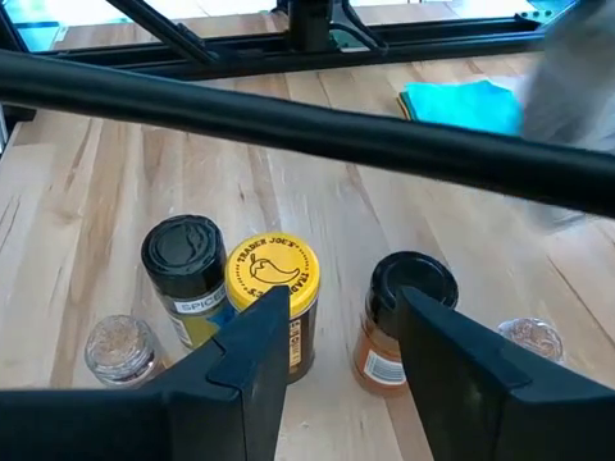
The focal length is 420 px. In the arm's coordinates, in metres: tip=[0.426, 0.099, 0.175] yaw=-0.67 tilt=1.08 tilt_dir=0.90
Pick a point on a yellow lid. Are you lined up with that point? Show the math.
Yellow lid: pixel (270, 261)
Where the gripper would land if lowered straight down: below the image
Gap right in the image ≈ -0.028 m
Gap up in the image ≈ 0.072 m
Image right, in the arm's axes = (cos(yaw), sin(yaw)) = (cos(-0.67), sin(-0.67)) = (0.784, -0.621)
Image up, in the arm's axes = (-sin(yaw), cos(yaw)) = (0.621, 0.784)
Move = gap right × image right + gap up × image up = -0.028 × (0.784, -0.621) + 0.072 × (0.621, 0.784) = (0.023, 0.074) m
Target = tip + move = (0.426, 0.099) + (0.023, 0.074) = (0.449, 0.173) m
Distance to move = √(0.023² + 0.074²) = 0.077 m
Lined up (within 0.02 m)? 0.077 ≥ 0.02, so no
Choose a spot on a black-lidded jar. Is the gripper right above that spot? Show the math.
Black-lidded jar: pixel (183, 245)
Where the gripper would land if lowered straight down: below the image
Gap right in the image ≈ -0.076 m
Gap up in the image ≈ 0.084 m
Image right, in the arm's axes = (cos(yaw), sin(yaw)) = (cos(-0.67), sin(-0.67)) = (0.784, -0.621)
Image up, in the arm's axes = (-sin(yaw), cos(yaw)) = (0.621, 0.784)
Move = gap right × image right + gap up × image up = -0.076 × (0.784, -0.621) + 0.084 × (0.621, 0.784) = (-0.007, 0.113) m
Target = tip + move = (0.426, 0.099) + (-0.007, 0.113) = (0.419, 0.212) m
Distance to move = √((-0.007)² + 0.113²) = 0.113 m
Lined up (within 0.02 m)? 0.113 ≥ 0.02, so no
